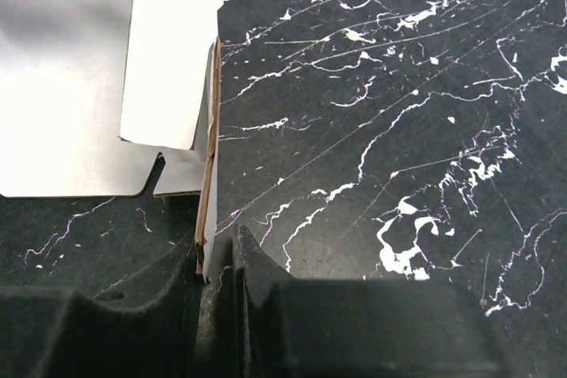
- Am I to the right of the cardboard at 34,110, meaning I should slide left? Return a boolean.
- True
